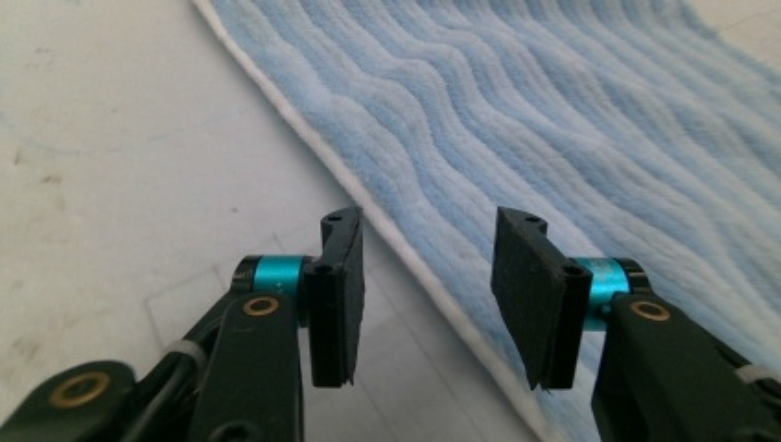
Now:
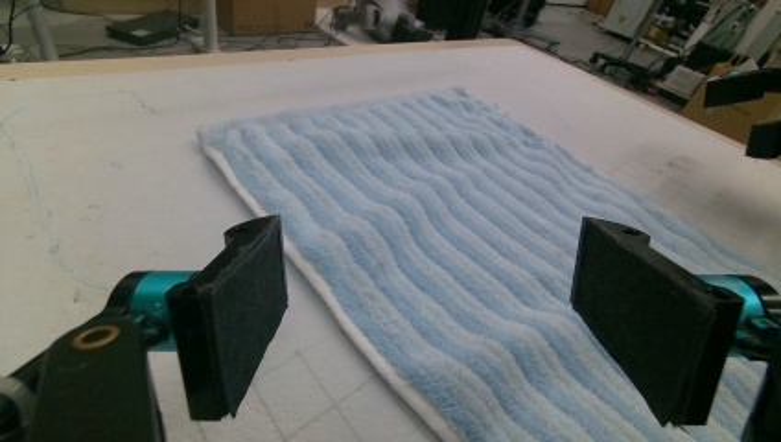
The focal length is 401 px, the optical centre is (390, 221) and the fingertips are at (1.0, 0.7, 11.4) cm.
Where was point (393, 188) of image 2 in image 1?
[424, 43]
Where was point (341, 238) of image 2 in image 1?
[356, 102]
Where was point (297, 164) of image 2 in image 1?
[303, 8]
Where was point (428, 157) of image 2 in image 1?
[478, 3]
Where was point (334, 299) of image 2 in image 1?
[347, 172]
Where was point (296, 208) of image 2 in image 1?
[300, 67]
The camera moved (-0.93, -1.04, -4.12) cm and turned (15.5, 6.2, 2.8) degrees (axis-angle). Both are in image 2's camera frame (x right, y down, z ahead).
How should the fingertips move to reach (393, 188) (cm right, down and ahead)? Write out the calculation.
Match in image 1: (424, 43)
Lens distortion: small
Without the rotation = (424, 43) rotated by (-15.5, -6.2, -2.8) degrees = (374, 162)
Shift in y = 162 - 188 = -26 px
Pixels from centre = 162 - 221 = -59 px
Depth = (focal length * move down - pixels from centre * move ahead) / shift = (401 * (-1.04) - (-59) * (-4.12)) / (-26) = (-417.04 - 243.08) / (-26) = -660.12 / (-26) = 25.4 cm
Right of the camera = (x - centre x) * depth / focal length = (393 - 390) * 25.4 / 401 = 0.2 cm
Down from the camera = (y - centre y) * depth / focal length = (188 - 221) * 25.4 / 401 = -2.1 cm
Offset = (right, down, depth) - fingertips = (0.2, -2.1, 25.4) - (1.0, 0.7, 11.4) = (-0.8, -2.8, 14.0) cm
Is that point where the fingertips would close? no
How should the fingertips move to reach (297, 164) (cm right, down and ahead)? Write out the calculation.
Match in image 1: (303, 8)
Lens distortion: small
Without the rotation = (303, 8) rotated by (-15.5, -6.2, -2.8) degrees = (260, 133)
Shift in x = 260 - 297 = -37 px
Pixels from centre = 260 - 390 = -130 px
Depth = (focal length * move right - pixels from centre * move ahead) / shift = (401 * (-0.93) - (-130) * (-4.12)) / (-37) = (-372.93 - 535.6) / (-37) = -908.53 / (-37) = 24.6 cm
Right of the camera = (x - centre x) * depth / focal length = (297 - 390) * 24.6 / 401 = -5.7 cm
Down from the camera = (y - centre y) * depth / focal length = (164 - 221) * 24.6 / 401 = -3.5 cm
Offset = (right, down, depth) - fingertips = (-5.7, -3.5, 24.6) - (1.0, 0.7, 11.4) = (-6.7, -4.2, 13.2) cm
Is that point where the fingertips would close? no
